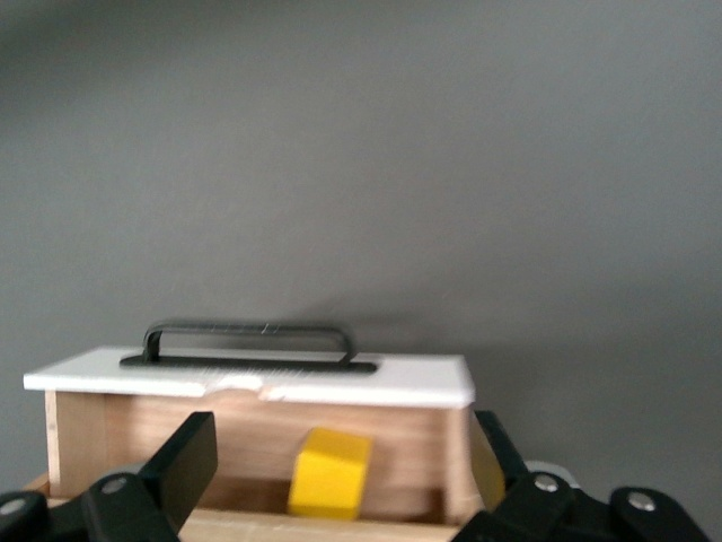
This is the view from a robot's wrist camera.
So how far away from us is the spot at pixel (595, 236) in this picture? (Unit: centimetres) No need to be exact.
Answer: approximately 44 centimetres
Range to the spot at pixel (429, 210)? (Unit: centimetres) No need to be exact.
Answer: approximately 46 centimetres
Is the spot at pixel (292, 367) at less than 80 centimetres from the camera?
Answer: yes
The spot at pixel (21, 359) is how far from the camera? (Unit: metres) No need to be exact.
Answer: approximately 0.52 metres
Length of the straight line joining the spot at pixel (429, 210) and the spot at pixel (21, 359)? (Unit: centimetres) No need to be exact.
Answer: approximately 51 centimetres
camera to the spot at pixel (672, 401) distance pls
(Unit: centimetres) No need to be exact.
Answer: approximately 45 centimetres
